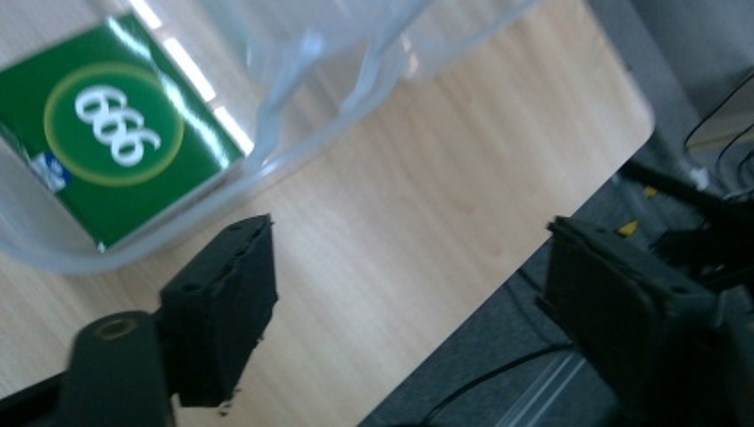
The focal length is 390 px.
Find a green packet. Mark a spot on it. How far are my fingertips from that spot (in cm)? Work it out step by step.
Where the fingertips would meet: at (407, 235), depth: about 11.2 cm
Green packet: at (111, 128), depth: about 16.8 cm
Forward = object depth - fingertip depth = 16.8 - 11.2 = 5.6 cm
Right of the fingertips: about -12.5 cm
Down from the fingertips: about -4.3 cm
Total distance = sqrt(forward^2 + right^2 + down^2) = sqrt(5.6^2 + (-12.5)^2 + (-4.3)^2) = 14.4 cm
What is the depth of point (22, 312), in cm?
21.3
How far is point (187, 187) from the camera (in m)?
0.174
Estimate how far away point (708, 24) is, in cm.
136.8
